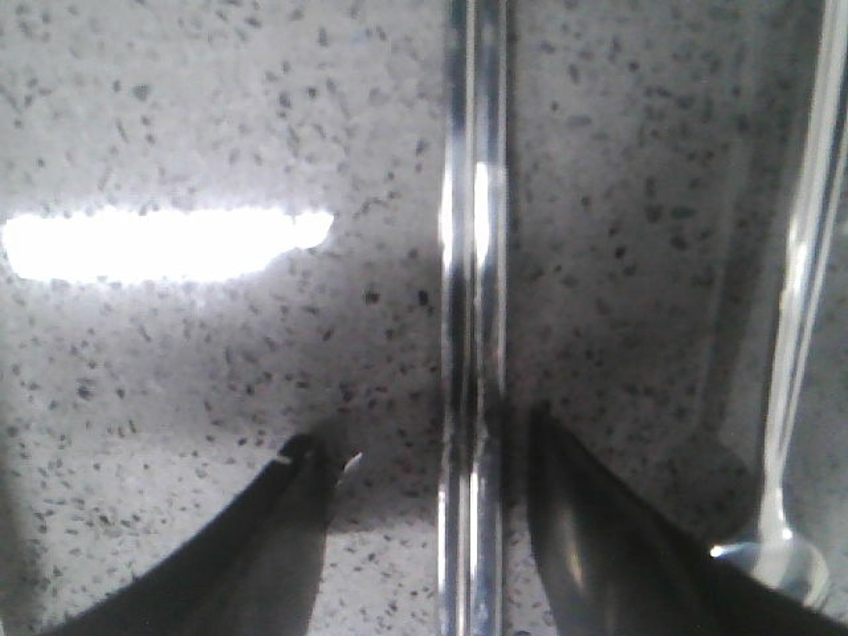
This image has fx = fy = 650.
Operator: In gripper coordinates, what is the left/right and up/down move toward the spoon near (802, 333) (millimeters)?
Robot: Go 67mm to the right and 23mm up.
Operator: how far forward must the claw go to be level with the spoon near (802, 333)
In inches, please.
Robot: 0.5in more.
